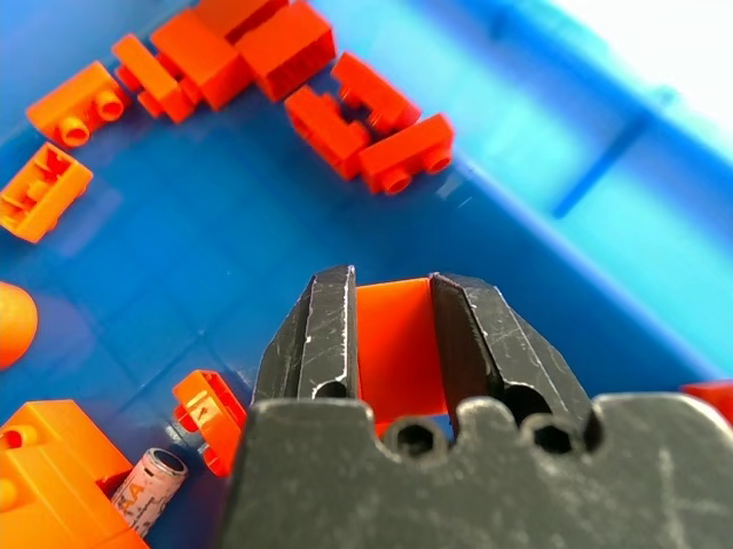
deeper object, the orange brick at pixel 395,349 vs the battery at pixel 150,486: battery
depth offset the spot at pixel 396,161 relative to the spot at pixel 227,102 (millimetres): -37
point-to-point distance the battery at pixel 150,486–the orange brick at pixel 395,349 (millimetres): 92
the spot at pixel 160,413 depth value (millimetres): 156
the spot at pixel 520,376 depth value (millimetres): 64
